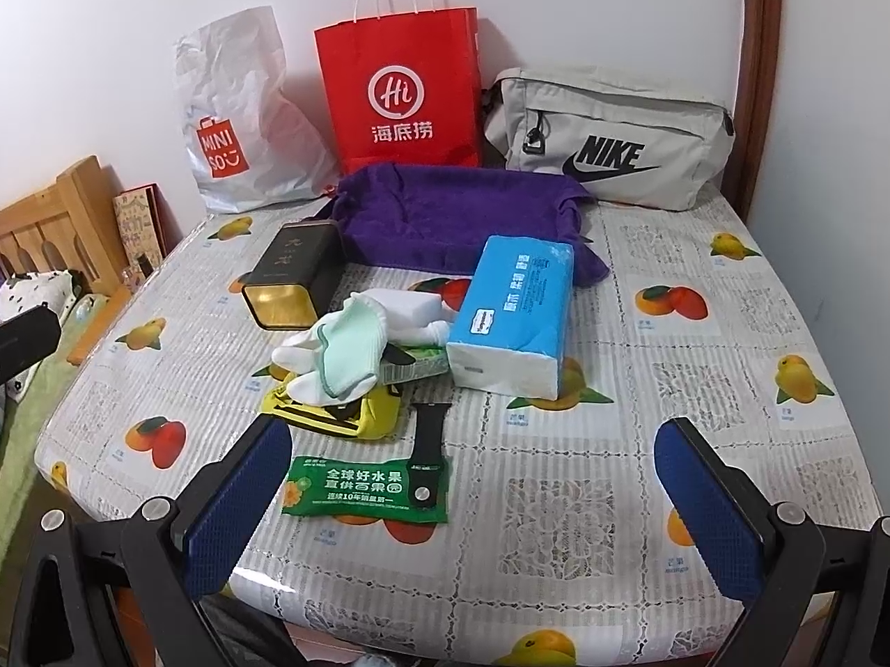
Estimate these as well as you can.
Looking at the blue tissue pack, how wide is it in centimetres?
Close to 8.8 cm.

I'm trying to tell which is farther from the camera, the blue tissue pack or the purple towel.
That's the purple towel.

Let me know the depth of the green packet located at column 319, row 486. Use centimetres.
Somewhere near 28.5 cm.

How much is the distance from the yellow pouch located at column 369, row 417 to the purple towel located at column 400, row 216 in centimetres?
roughly 33.8 cm

